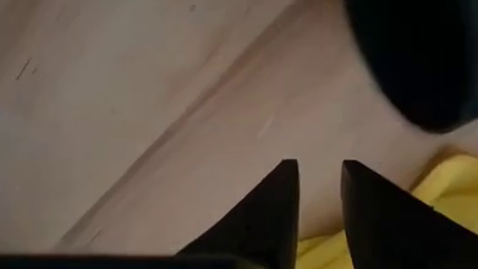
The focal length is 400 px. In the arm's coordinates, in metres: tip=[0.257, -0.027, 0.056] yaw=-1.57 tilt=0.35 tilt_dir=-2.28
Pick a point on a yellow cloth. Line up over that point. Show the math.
Yellow cloth: pixel (470, 191)
Going straight down, the gripper lands at: (268, 74)
Gap right in the image ≈ 0.121 m
Gap up in the image ≈ -0.094 m
Image right, in the arm's axes = (cos(yaw), sin(yaw)) = (cos(-1.57), sin(-1.57)) = (0.001, -1.000)
Image up, in the arm's axes = (-sin(yaw), cos(yaw)) = (1.000, 0.001)
Move = gap right × image right + gap up × image up = 0.121 × (0.001, -1.000) + (-0.094) × (1.000, 0.001) = (-0.094, -0.121) m
New position = tip + move = (0.257, -0.027) + (-0.094, -0.121) = (0.163, -0.148) m
Distance to move = √((-0.094)² + (-0.121)²) = 0.153 m
Lined up before the move (within 0.02 m)? 0.153 ≥ 0.02, so no
